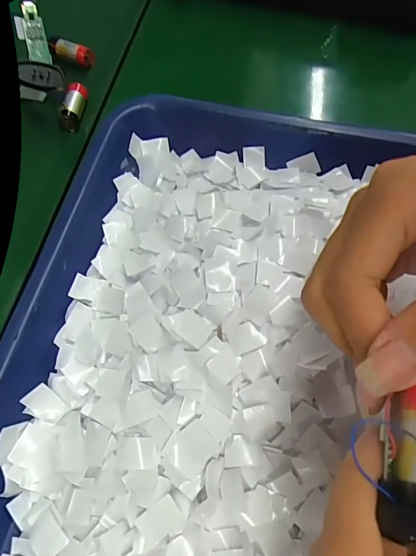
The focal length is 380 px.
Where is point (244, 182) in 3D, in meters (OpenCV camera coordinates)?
(0.026, -0.066, 0.266)

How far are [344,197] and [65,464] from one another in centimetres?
22.9

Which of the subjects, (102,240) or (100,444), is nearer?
(100,444)

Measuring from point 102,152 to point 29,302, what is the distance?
10.9 centimetres

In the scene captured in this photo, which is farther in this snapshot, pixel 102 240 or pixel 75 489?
pixel 102 240

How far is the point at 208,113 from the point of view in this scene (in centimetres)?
26.6

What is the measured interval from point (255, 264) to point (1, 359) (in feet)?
0.485

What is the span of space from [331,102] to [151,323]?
0.354 metres

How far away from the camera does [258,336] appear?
0.207 metres

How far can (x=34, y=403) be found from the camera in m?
0.203

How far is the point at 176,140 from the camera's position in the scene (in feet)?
0.914

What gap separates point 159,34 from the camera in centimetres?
44.7

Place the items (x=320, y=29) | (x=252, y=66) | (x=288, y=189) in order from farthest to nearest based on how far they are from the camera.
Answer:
(x=252, y=66) → (x=320, y=29) → (x=288, y=189)

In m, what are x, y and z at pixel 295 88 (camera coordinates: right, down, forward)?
(0.105, -0.227, 0.461)

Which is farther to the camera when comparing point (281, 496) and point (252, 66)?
point (252, 66)

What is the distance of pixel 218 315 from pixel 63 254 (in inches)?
3.88

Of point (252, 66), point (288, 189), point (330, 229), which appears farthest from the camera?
point (252, 66)

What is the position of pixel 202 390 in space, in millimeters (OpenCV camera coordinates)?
(-3, 59, 201)

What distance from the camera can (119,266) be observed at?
24.1cm

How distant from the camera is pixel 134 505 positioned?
187 mm

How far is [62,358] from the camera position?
219mm

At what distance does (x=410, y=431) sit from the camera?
4.53 inches

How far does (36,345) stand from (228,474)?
0.403 ft
